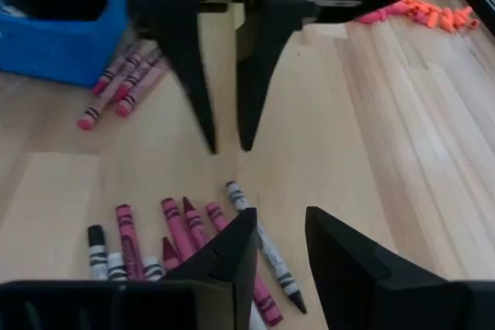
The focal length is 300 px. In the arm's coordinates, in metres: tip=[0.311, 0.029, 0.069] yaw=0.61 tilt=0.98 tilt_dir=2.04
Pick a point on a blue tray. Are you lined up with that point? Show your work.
Blue tray: pixel (39, 37)
Going straight down, the gripper lands at: (245, 276)
Gap right in the image ≈ -0.142 m
Gap up in the image ≈ 0.124 m
Image right, in the arm's axes = (cos(yaw), sin(yaw)) = (cos(0.61), sin(0.61)) = (0.820, 0.573)
Image up, in the arm's axes = (-sin(yaw), cos(yaw)) = (-0.573, 0.820)
Move = gap right × image right + gap up × image up = -0.142 × (0.820, 0.573) + 0.124 × (-0.573, 0.820) = (-0.187, 0.020) m
Target = tip + move = (0.311, 0.029) + (-0.187, 0.020) = (0.124, 0.049) m
Distance to move = √((-0.187)² + 0.020²) = 0.188 m
Lined up (within 0.02 m)? 0.188 ≥ 0.02, so no
